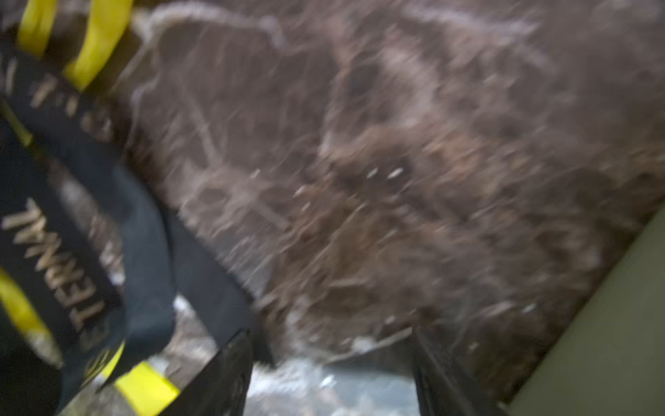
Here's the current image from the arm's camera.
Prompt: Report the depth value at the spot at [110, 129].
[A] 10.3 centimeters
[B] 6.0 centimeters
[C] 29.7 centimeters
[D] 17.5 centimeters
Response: A

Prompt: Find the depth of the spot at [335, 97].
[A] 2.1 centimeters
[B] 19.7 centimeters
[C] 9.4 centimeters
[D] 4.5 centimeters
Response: C

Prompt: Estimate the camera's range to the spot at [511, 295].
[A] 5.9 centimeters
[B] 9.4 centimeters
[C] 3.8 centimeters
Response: B

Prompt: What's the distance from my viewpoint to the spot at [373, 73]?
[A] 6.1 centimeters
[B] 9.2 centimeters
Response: B

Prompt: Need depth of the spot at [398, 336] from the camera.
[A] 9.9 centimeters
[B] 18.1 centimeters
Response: A

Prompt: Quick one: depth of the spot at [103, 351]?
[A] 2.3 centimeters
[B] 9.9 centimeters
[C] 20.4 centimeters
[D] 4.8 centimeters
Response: B

